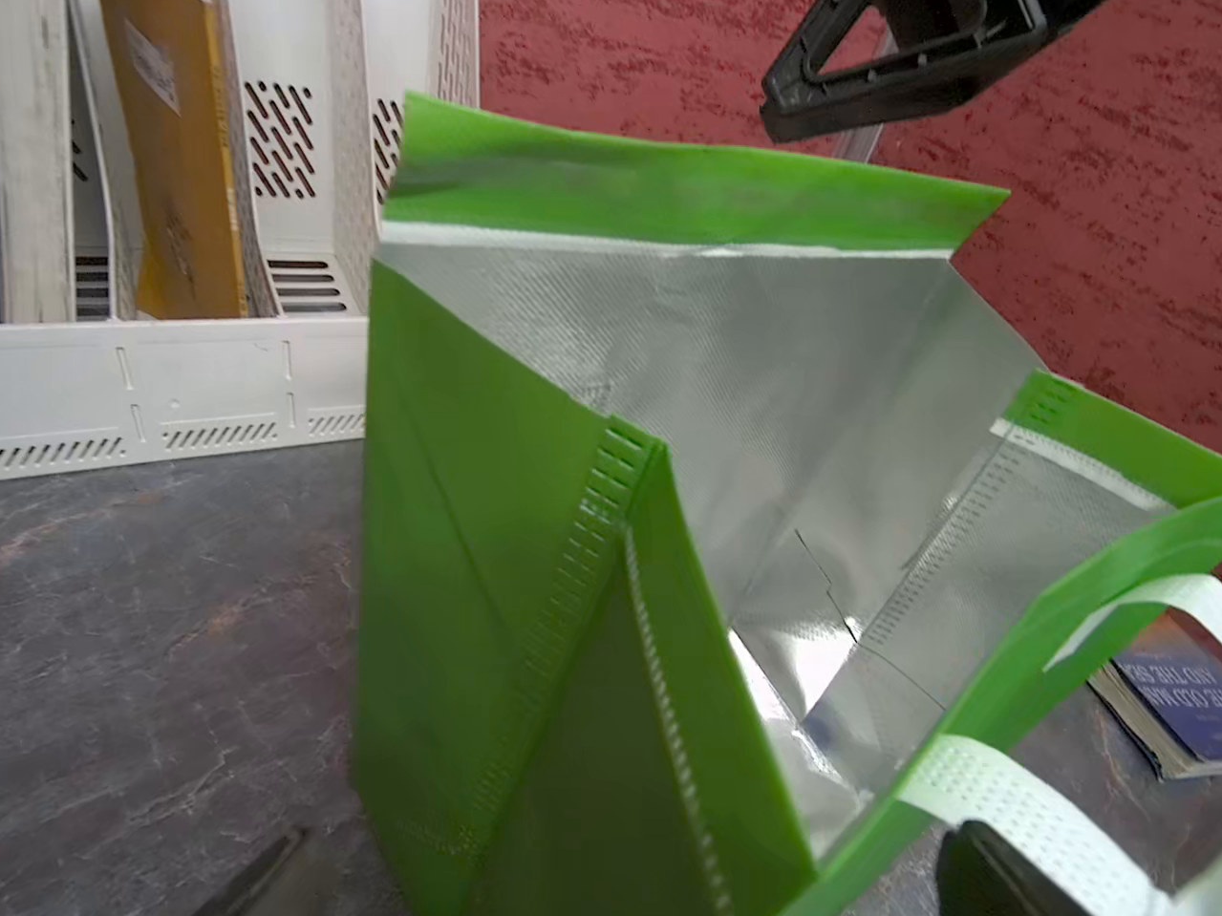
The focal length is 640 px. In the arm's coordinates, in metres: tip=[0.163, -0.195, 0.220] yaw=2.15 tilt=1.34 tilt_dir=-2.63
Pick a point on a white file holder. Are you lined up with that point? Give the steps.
White file holder: pixel (91, 394)
Going straight down, the gripper lands: below the image
Error right in the image ≈ -0.262 m
Error up in the image ≈ 0.261 m
Image right, in the arm's axes = (cos(yaw), sin(yaw)) = (cos(2.15), sin(2.15)) = (-0.547, 0.837)
Image up, in the arm's axes = (-sin(yaw), cos(yaw)) = (-0.837, -0.547)
Move = error right × image right + error up × image up = -0.262 × (-0.547, 0.837) + 0.261 × (-0.837, -0.547) = (-0.075, -0.362) m
Goal = tip + move = (0.163, -0.195) + (-0.075, -0.362) = (0.088, -0.557) m
Distance to move = √((-0.075)² + (-0.362)²) = 0.370 m
Lined up (within 0.02 m)? 0.370 ≥ 0.02, so no
